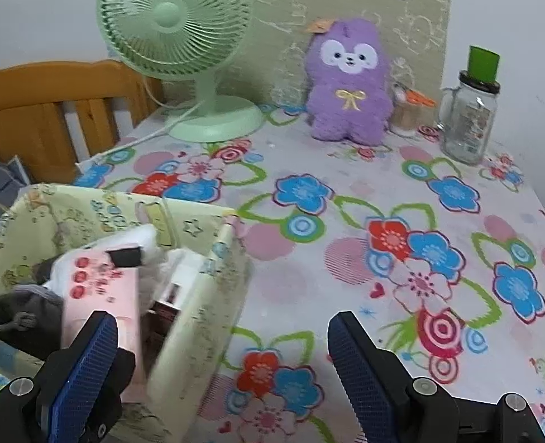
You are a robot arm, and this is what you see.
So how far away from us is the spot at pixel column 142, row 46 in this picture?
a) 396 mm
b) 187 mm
a
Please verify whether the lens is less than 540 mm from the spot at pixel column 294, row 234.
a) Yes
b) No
a
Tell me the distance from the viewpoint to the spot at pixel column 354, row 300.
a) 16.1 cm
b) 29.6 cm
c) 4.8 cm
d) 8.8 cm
b
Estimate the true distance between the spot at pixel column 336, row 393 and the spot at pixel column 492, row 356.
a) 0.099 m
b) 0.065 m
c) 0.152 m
c
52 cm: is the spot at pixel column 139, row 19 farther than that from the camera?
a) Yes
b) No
b
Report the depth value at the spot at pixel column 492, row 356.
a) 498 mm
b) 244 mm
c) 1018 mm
b
